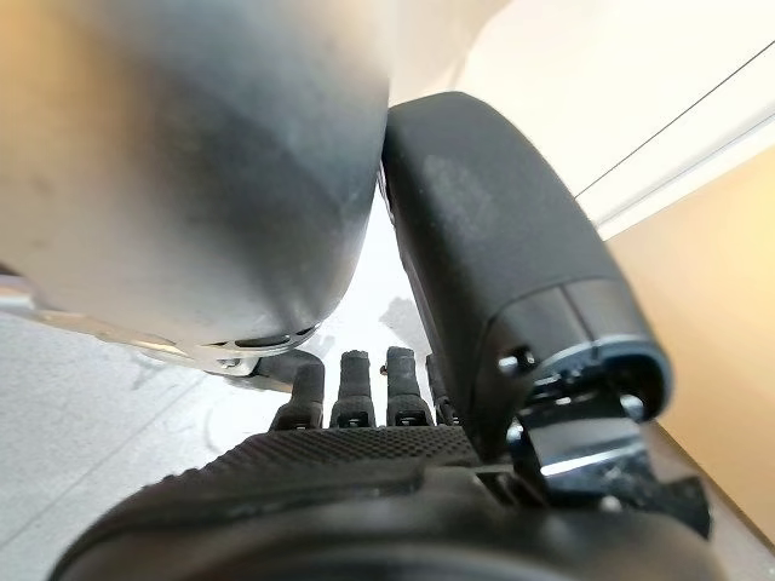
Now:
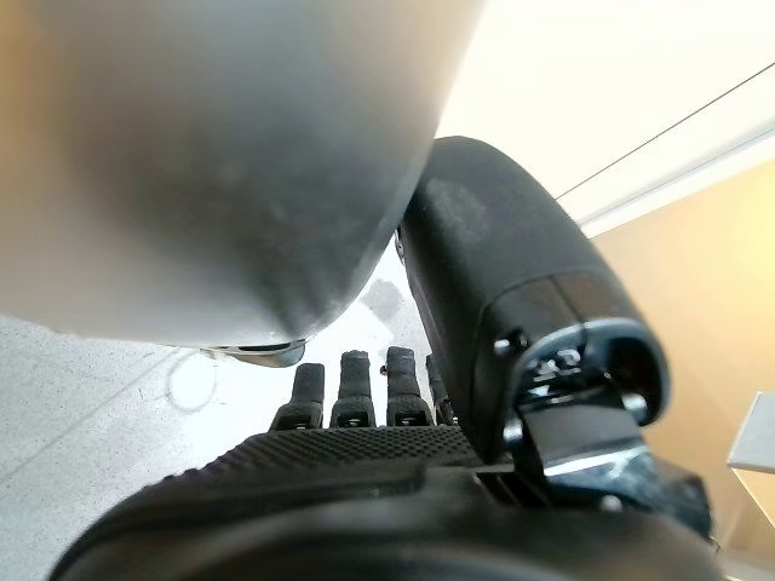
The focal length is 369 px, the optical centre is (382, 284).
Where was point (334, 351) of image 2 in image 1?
hidden
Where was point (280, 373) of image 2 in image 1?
hidden
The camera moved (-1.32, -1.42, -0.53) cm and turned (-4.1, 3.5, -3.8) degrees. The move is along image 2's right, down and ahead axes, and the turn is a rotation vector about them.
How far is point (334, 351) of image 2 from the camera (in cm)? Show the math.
Same point in image 1: hidden, so can't triangulate
Depth ~ 68.5 cm
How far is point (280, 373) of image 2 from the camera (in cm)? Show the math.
Same point in image 1: hidden, so can't triangulate
Depth ~ 68.2 cm
